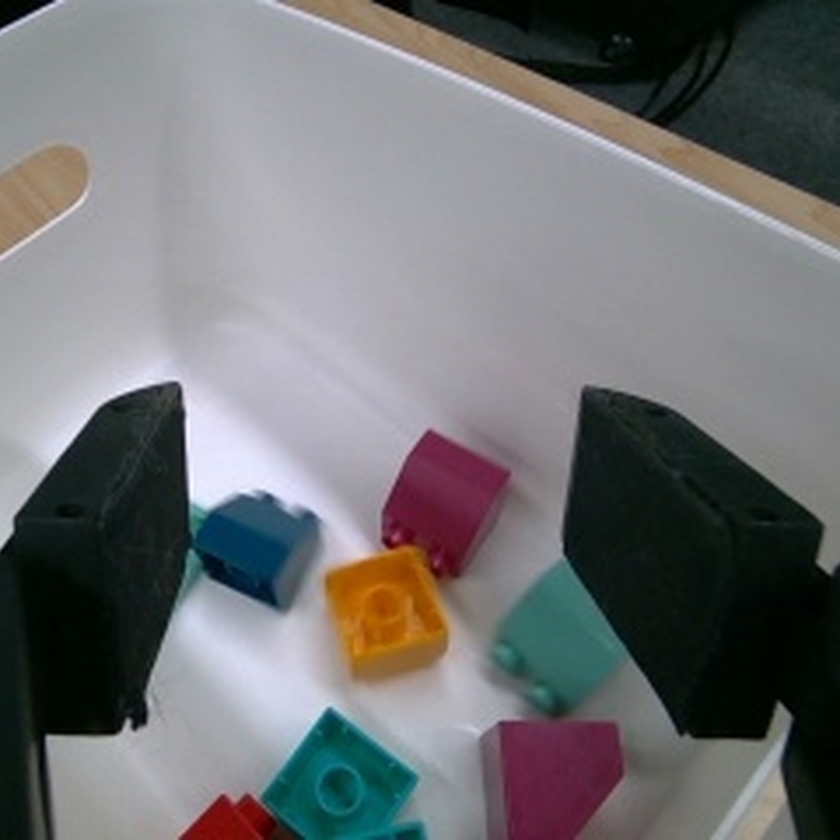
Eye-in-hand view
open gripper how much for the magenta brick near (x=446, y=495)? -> 0.034 metres
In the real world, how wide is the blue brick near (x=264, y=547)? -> 0.039 metres
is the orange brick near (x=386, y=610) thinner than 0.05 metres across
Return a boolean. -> true
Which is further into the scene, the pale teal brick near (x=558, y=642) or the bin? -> the pale teal brick
